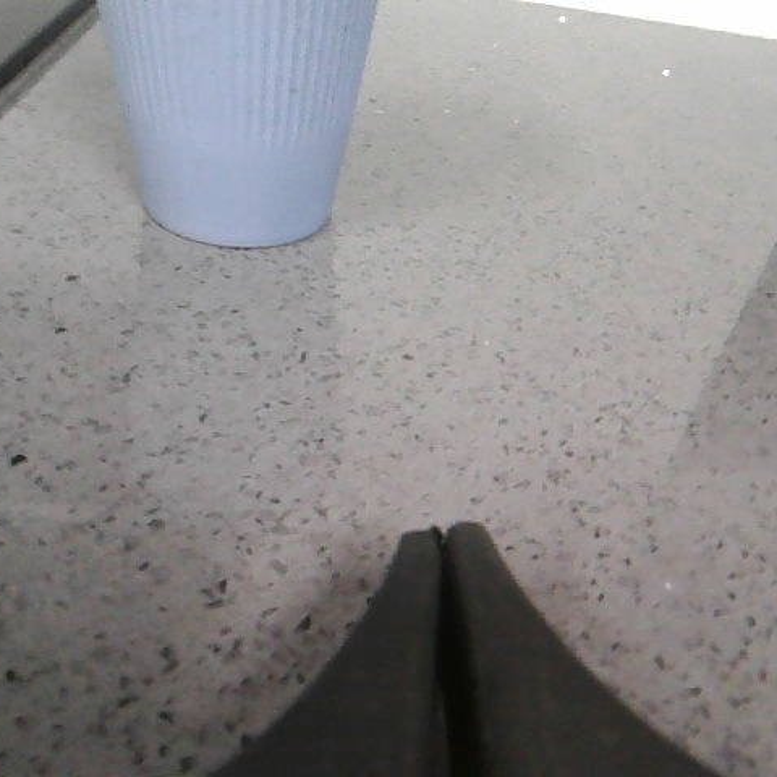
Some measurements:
whats the distance to the light blue ribbed paper cup at column 238, row 89 from the gripper fingers
=> It measures 140 mm.
